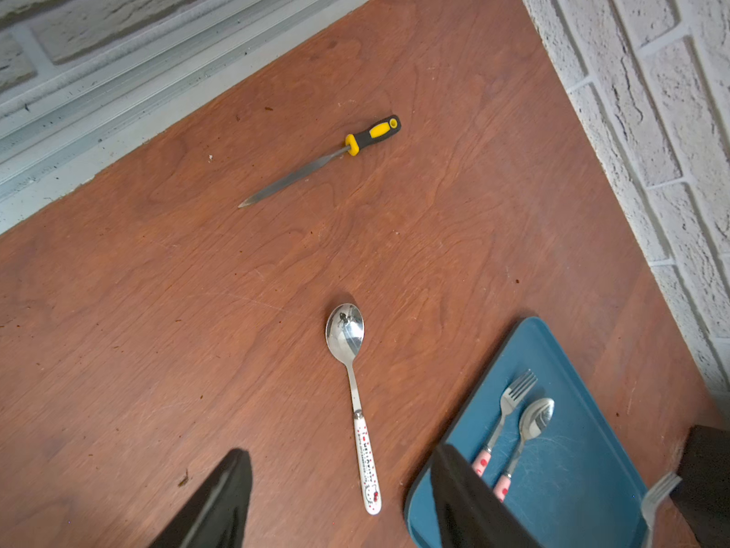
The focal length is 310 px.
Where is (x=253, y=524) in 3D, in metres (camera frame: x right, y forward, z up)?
(-0.089, 0.234, -0.186)

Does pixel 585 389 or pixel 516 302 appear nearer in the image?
pixel 516 302

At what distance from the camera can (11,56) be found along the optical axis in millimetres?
194

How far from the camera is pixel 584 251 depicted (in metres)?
0.47

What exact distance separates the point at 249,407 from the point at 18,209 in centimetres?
20.9

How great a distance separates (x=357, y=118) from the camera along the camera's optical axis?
0.30m

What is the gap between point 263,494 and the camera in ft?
0.79

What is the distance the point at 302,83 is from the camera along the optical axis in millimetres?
281

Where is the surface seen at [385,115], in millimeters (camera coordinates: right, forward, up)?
(19, 321, 153)

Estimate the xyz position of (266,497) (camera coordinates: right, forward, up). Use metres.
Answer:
(-0.080, 0.241, -0.170)

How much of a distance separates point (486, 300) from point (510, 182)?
14.9 cm

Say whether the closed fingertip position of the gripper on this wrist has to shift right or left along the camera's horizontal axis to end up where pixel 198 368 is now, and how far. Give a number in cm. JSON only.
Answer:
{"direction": "left", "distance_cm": 12.1}

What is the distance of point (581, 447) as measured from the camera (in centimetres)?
43.2

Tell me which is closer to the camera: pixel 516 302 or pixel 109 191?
pixel 109 191

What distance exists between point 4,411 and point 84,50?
24.9 cm

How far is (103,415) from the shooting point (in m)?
0.20

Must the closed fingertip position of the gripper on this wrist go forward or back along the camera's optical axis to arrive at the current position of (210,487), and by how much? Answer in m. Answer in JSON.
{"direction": "back", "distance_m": 0.023}

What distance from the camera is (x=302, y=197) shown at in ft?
0.89

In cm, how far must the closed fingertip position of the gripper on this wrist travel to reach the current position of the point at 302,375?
17.6

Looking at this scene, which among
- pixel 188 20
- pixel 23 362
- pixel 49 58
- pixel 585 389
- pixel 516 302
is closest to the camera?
pixel 23 362

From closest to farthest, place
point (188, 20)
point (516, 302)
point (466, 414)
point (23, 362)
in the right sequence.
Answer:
1. point (23, 362)
2. point (188, 20)
3. point (466, 414)
4. point (516, 302)

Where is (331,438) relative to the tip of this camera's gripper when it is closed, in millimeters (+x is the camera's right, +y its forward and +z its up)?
(-24, 175, -85)

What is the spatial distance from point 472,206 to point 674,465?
0.58 metres

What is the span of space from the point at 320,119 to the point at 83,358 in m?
0.26

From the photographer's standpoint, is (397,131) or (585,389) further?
(585,389)

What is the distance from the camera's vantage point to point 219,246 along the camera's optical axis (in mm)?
237

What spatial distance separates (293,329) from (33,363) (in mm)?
170
